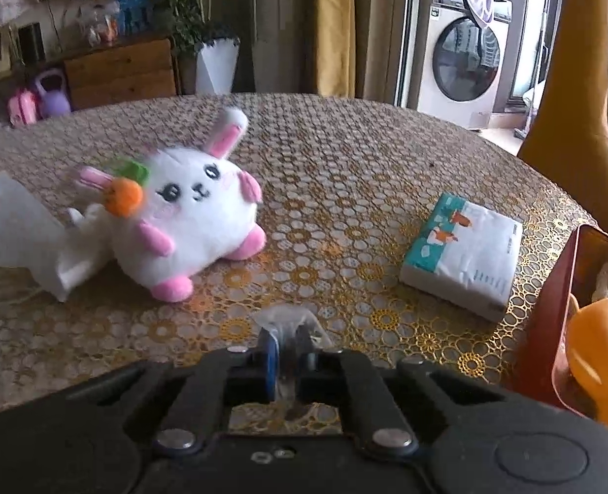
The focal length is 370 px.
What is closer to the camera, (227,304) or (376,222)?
(227,304)

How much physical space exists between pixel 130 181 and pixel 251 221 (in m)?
0.09

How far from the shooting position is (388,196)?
1.157 ft

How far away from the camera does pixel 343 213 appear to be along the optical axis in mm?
329

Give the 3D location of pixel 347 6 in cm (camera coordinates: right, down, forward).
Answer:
(19.3, -101.4, 130.3)

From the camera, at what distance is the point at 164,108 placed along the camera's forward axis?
538 millimetres

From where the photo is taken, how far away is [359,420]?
0.06 metres

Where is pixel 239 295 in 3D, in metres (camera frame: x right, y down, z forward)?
(-0.045, 0.033, 0.248)

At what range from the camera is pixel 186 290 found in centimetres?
23.1

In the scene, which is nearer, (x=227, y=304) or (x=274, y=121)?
(x=227, y=304)

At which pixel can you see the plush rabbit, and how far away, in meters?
[195,227], 0.216 meters

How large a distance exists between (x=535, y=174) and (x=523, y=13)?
197.6cm

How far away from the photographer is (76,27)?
134.8 centimetres

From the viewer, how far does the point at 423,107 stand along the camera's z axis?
5.452 feet

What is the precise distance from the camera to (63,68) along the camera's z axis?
125.8 centimetres

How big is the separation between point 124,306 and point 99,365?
0.165 ft

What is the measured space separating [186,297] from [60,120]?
0.54 m

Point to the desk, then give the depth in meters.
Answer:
[367, 168], 0.396 meters

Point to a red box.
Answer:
(555, 306)

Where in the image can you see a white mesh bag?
[22,237]

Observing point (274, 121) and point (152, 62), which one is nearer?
point (274, 121)
